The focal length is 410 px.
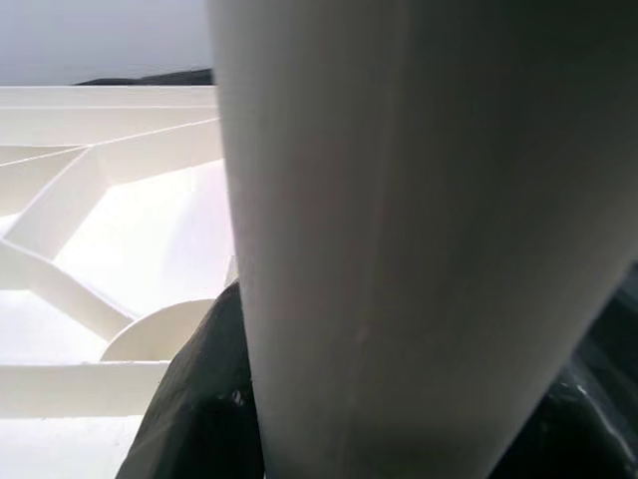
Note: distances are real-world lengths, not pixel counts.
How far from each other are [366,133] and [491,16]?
0.051 feet

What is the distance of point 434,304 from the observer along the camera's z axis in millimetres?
51

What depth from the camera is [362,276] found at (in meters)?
0.05

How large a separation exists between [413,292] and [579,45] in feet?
0.10

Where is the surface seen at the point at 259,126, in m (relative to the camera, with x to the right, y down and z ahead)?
(-0.007, -0.013, 0.048)

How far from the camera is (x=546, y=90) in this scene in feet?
0.13

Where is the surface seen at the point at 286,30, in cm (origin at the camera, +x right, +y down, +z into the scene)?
(-0.3, -2.1, 4.2)

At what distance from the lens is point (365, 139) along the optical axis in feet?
0.14

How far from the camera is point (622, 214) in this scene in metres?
0.05

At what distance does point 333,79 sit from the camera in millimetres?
42

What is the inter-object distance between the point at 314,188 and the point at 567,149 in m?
0.03

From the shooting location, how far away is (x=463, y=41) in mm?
38

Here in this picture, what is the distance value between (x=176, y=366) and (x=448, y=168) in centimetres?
5.0

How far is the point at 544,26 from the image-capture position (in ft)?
0.12

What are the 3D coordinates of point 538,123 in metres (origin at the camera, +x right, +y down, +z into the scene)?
(0.022, -0.011, 0.040)

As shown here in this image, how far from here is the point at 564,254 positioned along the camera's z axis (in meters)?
0.05
